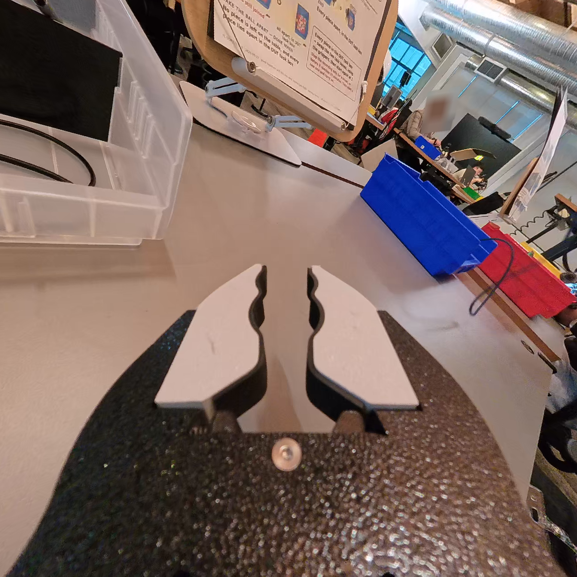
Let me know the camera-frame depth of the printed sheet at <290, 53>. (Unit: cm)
That's 32.5 centimetres.

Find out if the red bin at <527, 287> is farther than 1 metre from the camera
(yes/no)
no

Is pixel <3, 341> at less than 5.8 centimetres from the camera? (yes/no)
no

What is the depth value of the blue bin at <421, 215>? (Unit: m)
Maybe 0.499 metres.

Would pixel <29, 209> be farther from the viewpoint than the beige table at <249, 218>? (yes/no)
no

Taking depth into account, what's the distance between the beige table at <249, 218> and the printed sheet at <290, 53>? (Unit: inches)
9.5 inches or so.

